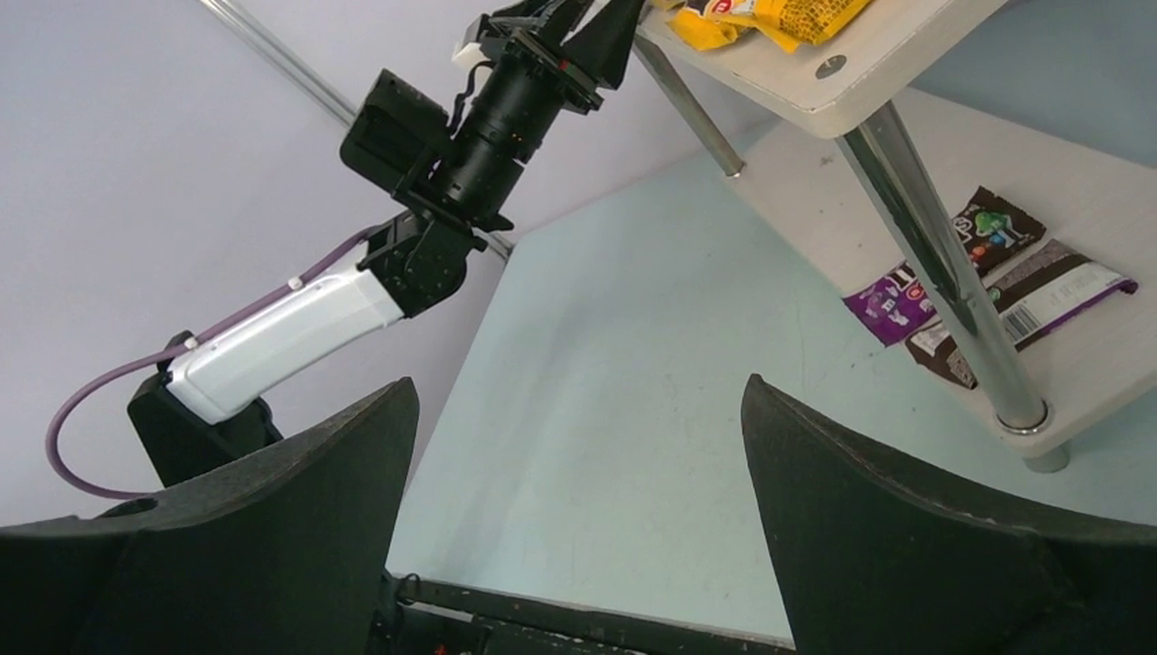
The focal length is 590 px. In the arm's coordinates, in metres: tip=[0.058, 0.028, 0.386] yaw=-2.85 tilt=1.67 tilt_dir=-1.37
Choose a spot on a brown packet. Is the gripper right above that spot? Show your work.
Brown packet: pixel (1058, 283)
Where the gripper would land: below the image
Gap right in the image ≈ 0.157 m
Gap up in the image ≈ 0.199 m
Image right, in the arm's axes = (cos(yaw), sin(yaw)) = (cos(-2.85), sin(-2.85)) = (-0.958, -0.287)
Image up, in the arm's axes = (-sin(yaw), cos(yaw)) = (0.287, -0.958)
Move = gap right * image right + gap up * image up = 0.157 * (-0.958, -0.287) + 0.199 * (0.287, -0.958) = (-0.093, -0.236) m
Target = tip + move = (0.058, 0.028) + (-0.093, -0.236) = (-0.035, -0.208) m
Length of the move = sqrt((-0.093)^2 + (-0.236)^2) = 0.254 m
Lined up (within 0.02 m)? 0.254 >= 0.02, so no
